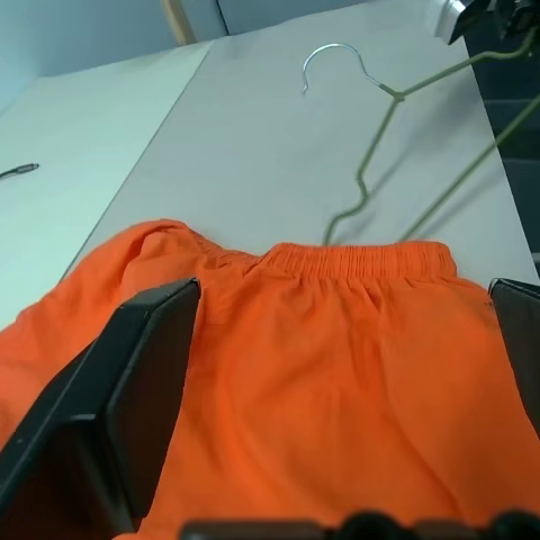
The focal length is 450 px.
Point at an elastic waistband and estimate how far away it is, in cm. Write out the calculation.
Location: (407, 259)
Opposite edges: (260, 259), (452, 259)
Size in pixels = 452 - 260 = 192 px
Real size ~ 12.9 cm
Depth = focal length * real size / size in pixels = 450 * 12.9 / 192 = 30.2 cm
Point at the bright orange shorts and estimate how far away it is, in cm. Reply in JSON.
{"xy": [350, 379], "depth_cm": 24.1}
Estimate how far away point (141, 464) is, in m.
0.071
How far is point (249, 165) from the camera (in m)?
0.448
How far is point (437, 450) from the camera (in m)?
0.202
